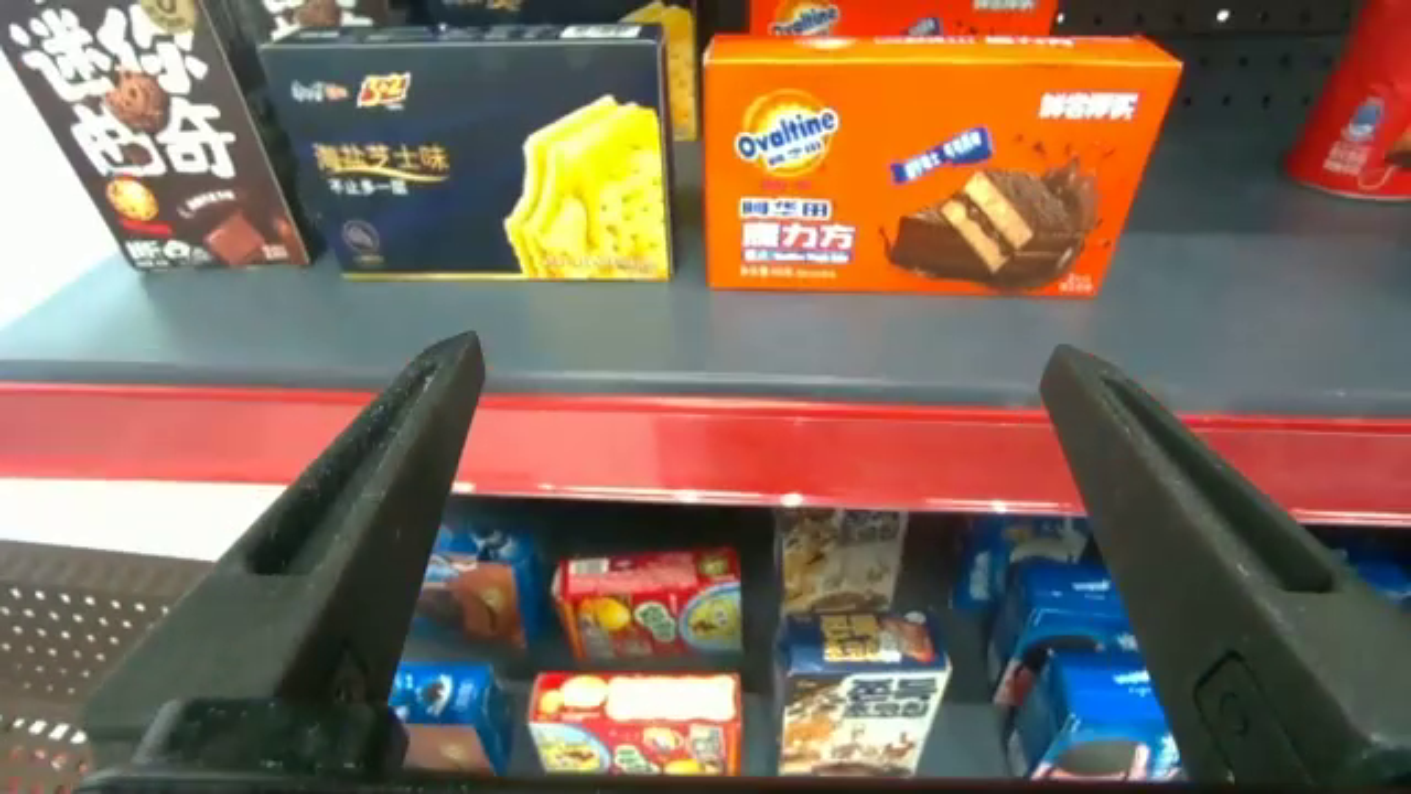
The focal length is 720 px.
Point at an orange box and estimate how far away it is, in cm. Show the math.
Location: (929, 162)
Opposite edges: (704, 165), (1142, 167)
Size in pixels = √((1142 - 704)² + (167 - 165)²) = 438 px
Physical size ≈ 17.4 cm
Depth = focal length · physical size / size in pixels = 720 · 17.4 / 438 = 28.6 cm
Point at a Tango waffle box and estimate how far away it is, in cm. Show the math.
Location: (625, 724)
Opposite edges: (527, 722), (741, 725)
Size in pixels = √((741 - 527)² + (725 - 722)²) = 214 px
Physical size ≈ 15.4 cm
Depth = focal length · physical size / size in pixels = 720 · 15.4 / 214 = 51.8 cm
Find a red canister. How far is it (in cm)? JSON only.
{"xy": [1350, 157], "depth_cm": 38.7}
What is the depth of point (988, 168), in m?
0.286
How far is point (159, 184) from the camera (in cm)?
33.0
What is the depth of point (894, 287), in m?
0.324
